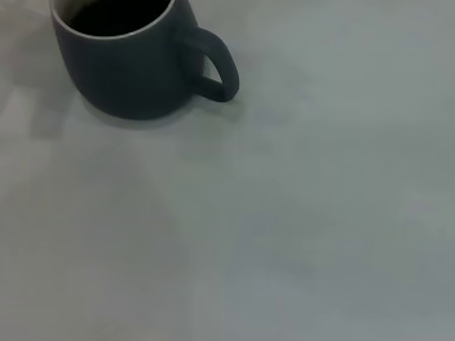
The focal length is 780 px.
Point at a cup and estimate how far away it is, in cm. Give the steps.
Position in the image: (144, 72)
Opposite edges: (61, 51), (194, 18)
Size in pixels = sqrt((194 - 61)^2 + (51 - 18)^2) = 137 px
True size ≈ 9.0 cm
Depth = focal length * true size / size in pixels = 780 * 9.0 / 137 = 51.2 cm
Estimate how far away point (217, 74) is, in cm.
58.3
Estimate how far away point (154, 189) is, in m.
0.543
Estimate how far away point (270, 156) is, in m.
0.558
